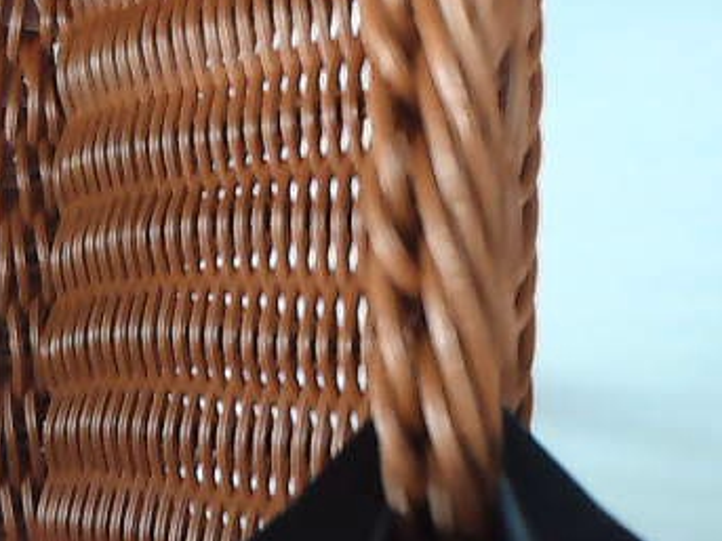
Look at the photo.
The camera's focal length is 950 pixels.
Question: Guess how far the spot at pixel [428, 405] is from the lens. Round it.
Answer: 10 cm

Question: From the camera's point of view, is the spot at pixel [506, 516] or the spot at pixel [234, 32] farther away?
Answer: The spot at pixel [234, 32]

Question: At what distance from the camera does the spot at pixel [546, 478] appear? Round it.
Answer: 10 cm

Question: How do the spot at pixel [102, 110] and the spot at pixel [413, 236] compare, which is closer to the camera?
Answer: The spot at pixel [413, 236]

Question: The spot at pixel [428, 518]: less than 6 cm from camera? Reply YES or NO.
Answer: NO

